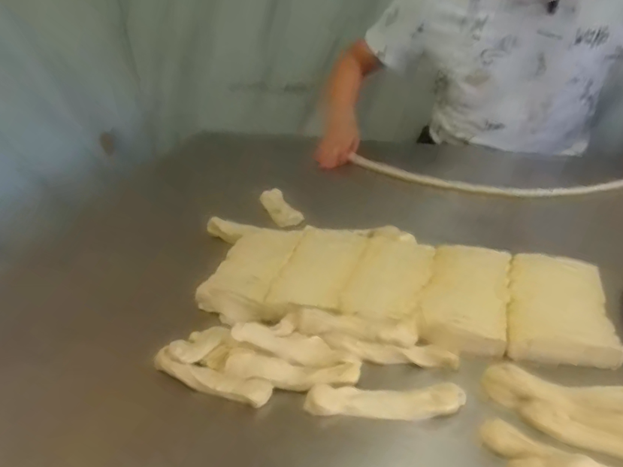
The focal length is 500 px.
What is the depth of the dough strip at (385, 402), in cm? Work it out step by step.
Endpoints: (304, 403), (465, 401)
Real size ≈ 17.6 cm
Apparent size = √((465 − 304)² + (403 − 401)²) = 161 px
Depth = focal length × real size ÷ apparent size = 500 × 17.6 ÷ 161 = 54.7 cm
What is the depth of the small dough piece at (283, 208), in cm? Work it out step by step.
Endpoints: (264, 191), (297, 225)
Real size ≈ 8.6 cm
Apparent size = √((297 − 264)² + (225 − 191)²) = 47 px
Depth = focal length × real size ÷ apparent size = 500 × 8.6 ÷ 47 = 91.5 cm
